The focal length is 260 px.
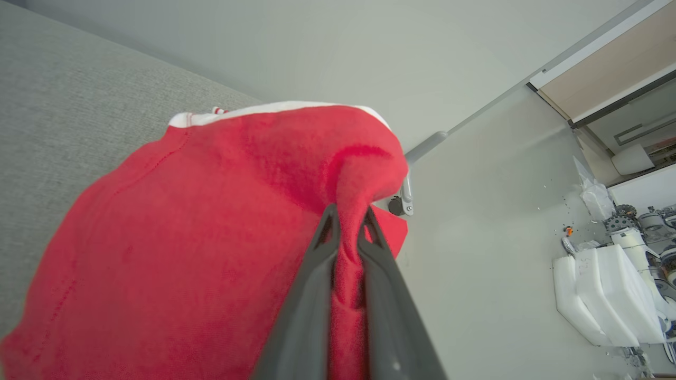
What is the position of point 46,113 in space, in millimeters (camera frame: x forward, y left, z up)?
(163, 193, 51)

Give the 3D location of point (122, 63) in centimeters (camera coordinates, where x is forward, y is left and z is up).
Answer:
(20.8, 17.7, 10.5)

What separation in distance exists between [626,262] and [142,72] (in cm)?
195.4

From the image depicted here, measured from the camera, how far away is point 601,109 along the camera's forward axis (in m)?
3.020

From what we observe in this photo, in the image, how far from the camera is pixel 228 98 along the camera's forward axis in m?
0.257

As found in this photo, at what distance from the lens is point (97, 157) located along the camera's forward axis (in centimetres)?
17.0

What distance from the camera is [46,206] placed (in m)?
0.145

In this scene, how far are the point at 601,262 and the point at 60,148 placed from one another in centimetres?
190.8

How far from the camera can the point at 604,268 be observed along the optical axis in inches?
48.56

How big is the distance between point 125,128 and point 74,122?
2.9 cm

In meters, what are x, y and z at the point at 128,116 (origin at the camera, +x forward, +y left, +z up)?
(0.192, 0.157, 0.056)

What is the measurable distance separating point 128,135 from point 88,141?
0.024m

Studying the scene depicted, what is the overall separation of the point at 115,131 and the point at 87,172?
36 mm

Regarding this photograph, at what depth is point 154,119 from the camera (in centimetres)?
20.3

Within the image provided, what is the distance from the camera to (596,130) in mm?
3296

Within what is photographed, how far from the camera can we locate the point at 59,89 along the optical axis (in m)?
0.173

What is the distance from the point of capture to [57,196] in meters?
0.150

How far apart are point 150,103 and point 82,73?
0.161ft
